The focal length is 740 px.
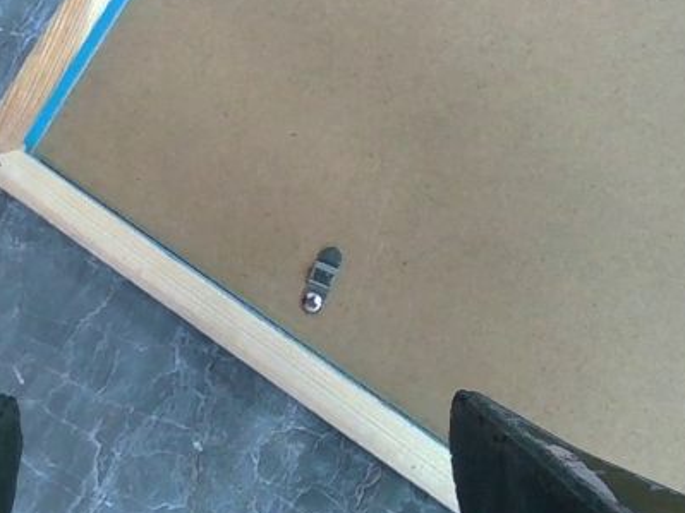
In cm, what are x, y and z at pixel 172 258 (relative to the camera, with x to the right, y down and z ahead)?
(-5.7, 0.1, 24.5)

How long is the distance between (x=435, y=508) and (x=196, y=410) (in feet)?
0.28

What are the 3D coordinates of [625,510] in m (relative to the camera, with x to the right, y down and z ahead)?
(0.033, 0.030, 0.089)

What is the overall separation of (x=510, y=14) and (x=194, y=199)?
0.12m

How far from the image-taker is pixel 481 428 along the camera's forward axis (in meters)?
0.13

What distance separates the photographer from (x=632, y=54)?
254mm

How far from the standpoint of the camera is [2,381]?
0.846 feet

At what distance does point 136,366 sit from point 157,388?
11mm

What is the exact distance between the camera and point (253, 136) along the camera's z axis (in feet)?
0.85

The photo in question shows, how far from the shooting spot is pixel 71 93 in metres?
0.26

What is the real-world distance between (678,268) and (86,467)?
20.8 centimetres

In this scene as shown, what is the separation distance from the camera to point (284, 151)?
259 millimetres

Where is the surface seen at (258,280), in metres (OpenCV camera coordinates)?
(-0.030, 0.008, 0.255)

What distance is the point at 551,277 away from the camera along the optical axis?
0.25 meters

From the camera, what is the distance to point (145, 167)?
0.26 metres

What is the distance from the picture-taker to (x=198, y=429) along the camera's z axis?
0.826ft

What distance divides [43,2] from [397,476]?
212 millimetres

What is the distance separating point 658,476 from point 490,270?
3.25 inches

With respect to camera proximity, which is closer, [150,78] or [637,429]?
[637,429]
